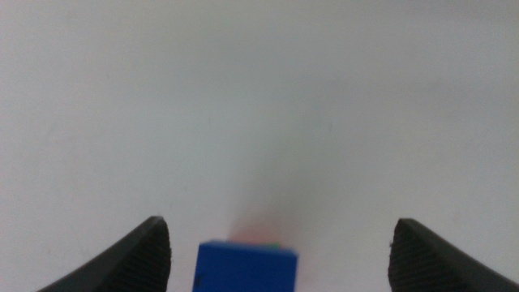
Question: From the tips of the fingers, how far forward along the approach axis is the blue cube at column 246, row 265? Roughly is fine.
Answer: Around 3 inches to go.

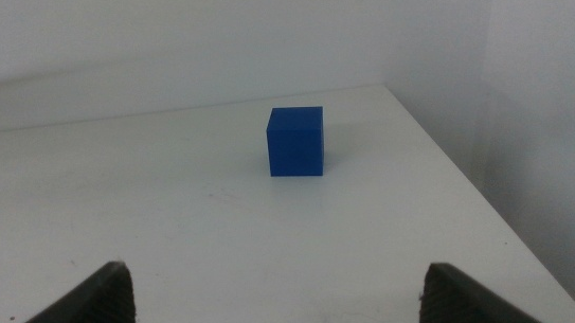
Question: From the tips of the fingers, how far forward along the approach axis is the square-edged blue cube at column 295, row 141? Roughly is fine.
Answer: Around 12 inches to go.

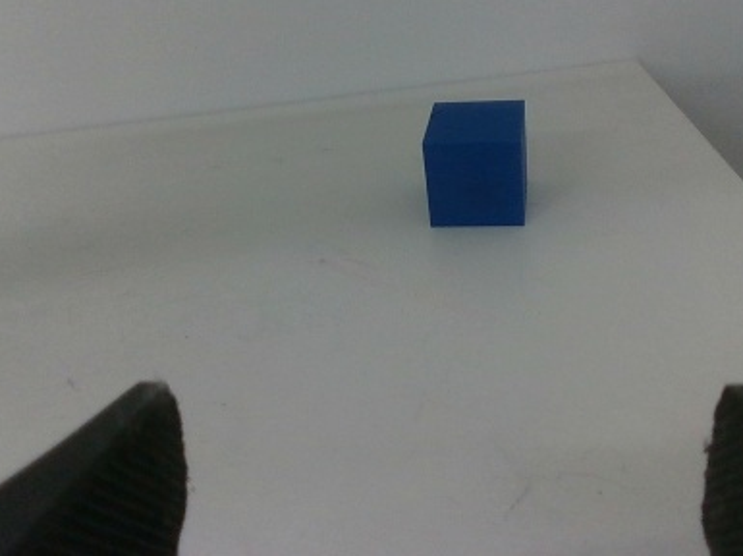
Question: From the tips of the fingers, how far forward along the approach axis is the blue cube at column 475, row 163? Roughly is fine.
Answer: Around 12 inches to go.

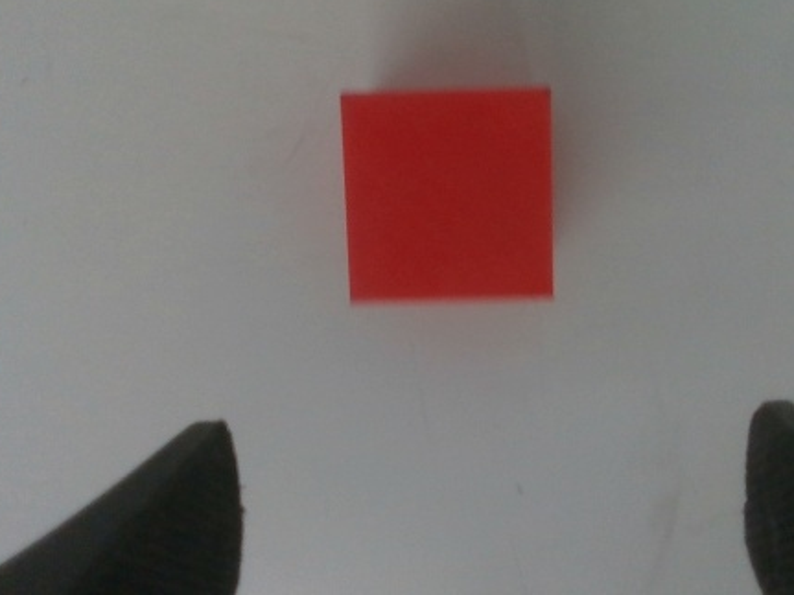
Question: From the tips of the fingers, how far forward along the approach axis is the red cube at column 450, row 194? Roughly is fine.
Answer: Around 3 inches to go.

